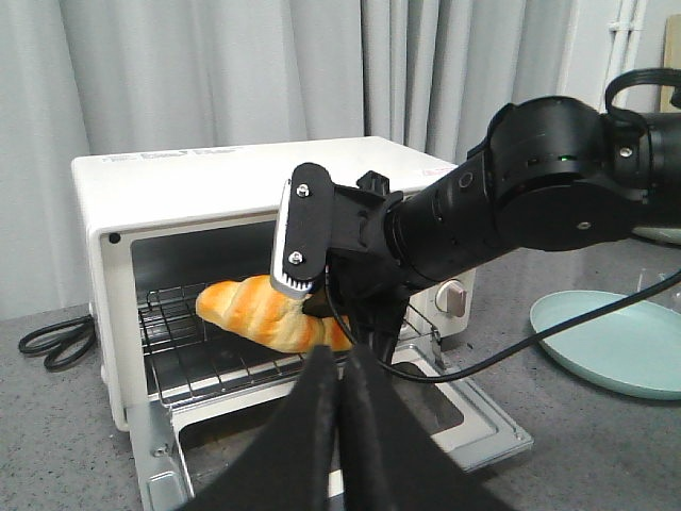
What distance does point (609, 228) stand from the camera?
0.762ft

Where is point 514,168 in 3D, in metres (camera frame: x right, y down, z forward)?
(0.079, -0.030, 0.240)

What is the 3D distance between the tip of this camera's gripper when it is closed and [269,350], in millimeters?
395

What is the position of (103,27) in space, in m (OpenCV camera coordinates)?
(-0.264, -0.230, 0.589)

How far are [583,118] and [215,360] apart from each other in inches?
14.61

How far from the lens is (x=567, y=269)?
0.791 metres

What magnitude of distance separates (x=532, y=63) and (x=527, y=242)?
0.768 m

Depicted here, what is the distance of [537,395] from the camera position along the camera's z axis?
524mm

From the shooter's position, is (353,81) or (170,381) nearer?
(170,381)

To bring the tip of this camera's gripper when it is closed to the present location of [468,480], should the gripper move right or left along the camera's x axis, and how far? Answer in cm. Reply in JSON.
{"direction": "right", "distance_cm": 1.7}

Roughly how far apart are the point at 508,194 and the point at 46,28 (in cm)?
51.7

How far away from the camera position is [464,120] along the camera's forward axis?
0.891m

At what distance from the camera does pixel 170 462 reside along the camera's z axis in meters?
0.377

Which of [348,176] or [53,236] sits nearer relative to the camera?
[348,176]

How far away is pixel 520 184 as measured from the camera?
9.22 inches

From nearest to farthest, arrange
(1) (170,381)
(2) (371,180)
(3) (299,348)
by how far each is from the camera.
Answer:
(2) (371,180) < (3) (299,348) < (1) (170,381)

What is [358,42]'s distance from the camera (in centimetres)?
73.1

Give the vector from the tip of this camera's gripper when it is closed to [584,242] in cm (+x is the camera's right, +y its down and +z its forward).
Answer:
(11.2, -2.9, 12.6)

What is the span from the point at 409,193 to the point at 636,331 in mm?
363

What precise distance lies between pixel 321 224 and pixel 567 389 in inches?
15.02

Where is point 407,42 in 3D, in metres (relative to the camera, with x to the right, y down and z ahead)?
(0.098, -0.286, 0.786)

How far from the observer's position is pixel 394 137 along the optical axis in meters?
0.821

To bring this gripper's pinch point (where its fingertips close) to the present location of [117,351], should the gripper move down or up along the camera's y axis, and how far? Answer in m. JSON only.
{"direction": "down", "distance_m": 0.055}

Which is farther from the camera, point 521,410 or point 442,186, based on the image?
point 521,410

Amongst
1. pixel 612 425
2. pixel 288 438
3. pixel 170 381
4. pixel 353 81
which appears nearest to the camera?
pixel 288 438

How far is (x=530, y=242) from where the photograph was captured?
252 mm

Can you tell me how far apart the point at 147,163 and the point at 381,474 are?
1.584ft
